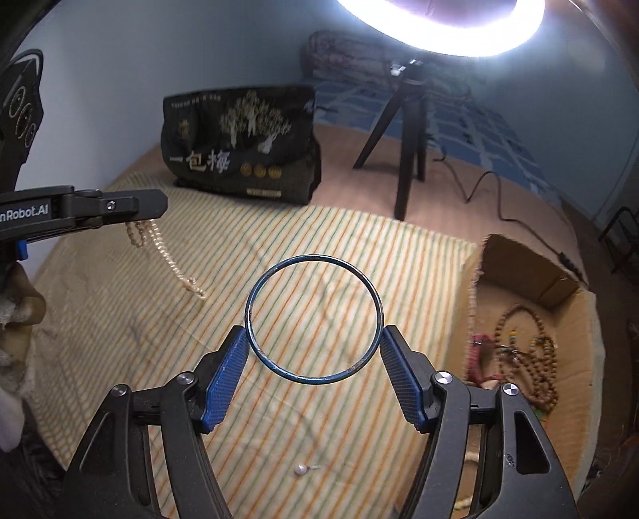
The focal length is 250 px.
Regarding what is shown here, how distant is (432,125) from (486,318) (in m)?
0.597

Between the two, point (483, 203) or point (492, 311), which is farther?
point (483, 203)

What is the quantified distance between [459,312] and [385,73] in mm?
1001

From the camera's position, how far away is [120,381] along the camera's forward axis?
0.168 meters

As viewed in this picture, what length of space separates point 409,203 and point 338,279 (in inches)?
6.66

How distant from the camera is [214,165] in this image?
29.0 centimetres

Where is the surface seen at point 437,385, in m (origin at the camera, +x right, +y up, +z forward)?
(0.041, -0.040, 0.067)

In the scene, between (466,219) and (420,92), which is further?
(466,219)

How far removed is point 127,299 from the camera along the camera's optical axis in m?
0.221

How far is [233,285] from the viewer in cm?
23.6

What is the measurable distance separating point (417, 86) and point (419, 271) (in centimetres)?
21.4

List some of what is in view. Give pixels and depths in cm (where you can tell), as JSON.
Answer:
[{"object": "striped cloth", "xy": [360, 248], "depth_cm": 26.2}, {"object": "black tripod", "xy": [403, 136], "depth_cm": 25.1}, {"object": "cardboard box", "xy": [531, 280]}, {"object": "thin blue metal bangle", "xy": [314, 320]}, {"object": "white pearl bead strand", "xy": [168, 256]}]

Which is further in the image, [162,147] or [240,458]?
[162,147]

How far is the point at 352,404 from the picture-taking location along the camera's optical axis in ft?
0.558

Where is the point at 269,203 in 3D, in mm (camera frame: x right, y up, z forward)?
(-58, 82, 310)

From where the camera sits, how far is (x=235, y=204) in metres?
0.307

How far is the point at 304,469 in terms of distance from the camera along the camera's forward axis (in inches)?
5.37

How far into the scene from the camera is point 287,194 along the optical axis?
0.960ft
